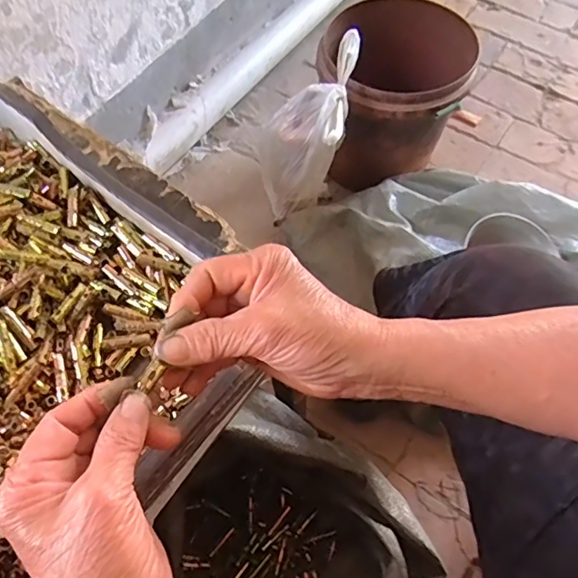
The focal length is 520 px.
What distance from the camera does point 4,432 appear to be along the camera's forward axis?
358 millimetres

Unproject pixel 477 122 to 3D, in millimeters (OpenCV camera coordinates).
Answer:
(399, -353, 1134)

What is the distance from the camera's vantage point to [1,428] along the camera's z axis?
36.0 centimetres

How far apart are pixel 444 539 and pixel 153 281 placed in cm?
55.4

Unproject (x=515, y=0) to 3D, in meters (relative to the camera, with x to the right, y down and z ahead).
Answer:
(0.553, -0.708, 1.318)

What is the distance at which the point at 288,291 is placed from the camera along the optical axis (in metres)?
0.295

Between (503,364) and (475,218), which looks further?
(475,218)

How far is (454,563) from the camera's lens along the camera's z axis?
2.302 ft

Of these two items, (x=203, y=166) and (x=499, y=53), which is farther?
(x=499, y=53)

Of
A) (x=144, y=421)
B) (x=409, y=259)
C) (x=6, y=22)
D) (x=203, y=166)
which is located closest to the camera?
(x=144, y=421)

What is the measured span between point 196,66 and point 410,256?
57.6cm

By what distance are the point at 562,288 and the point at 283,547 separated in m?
0.419

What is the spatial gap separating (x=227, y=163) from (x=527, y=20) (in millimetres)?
841

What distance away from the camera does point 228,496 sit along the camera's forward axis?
642 millimetres

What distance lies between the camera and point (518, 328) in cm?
31.5

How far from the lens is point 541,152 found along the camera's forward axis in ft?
3.651

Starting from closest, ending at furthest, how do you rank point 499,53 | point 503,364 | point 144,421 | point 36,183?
point 144,421, point 503,364, point 36,183, point 499,53

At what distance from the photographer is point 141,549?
0.756 feet

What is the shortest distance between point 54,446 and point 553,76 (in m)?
1.317

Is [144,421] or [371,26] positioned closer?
[144,421]

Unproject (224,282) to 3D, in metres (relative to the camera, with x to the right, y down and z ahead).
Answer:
(-0.038, -0.004, 0.298)

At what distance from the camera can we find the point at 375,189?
915 mm
